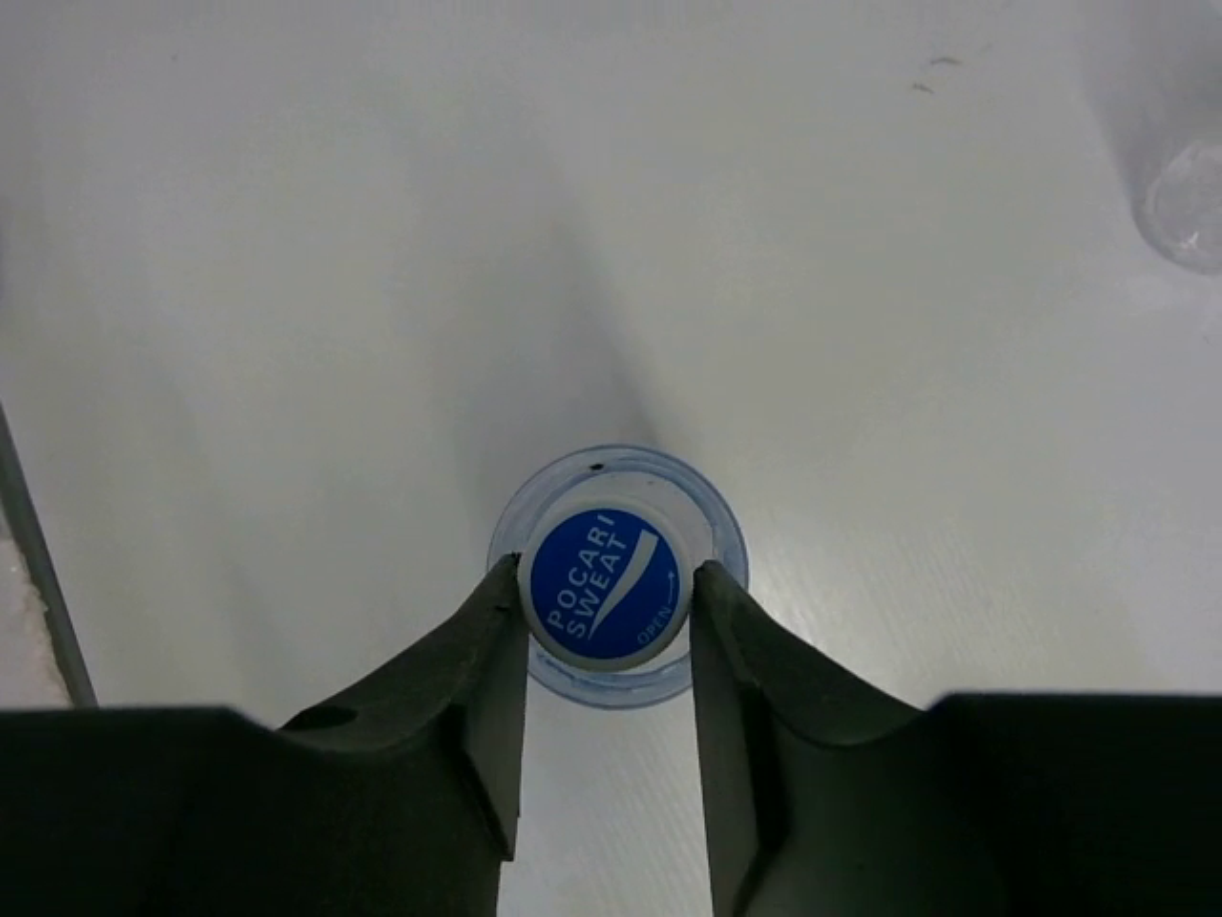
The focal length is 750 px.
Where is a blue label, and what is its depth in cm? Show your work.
Location: (604, 574)
Edge pixels: (604, 509), (604, 660)
Span in the image = 660 - 509 = 151 px
Real span ≈ 2.6 cm
Distance = focal length · real span / span in the image = 750 · 2.6 / 151 = 12.9 cm
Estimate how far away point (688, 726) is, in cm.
31.9
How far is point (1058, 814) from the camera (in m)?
0.031
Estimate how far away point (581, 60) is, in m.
0.358
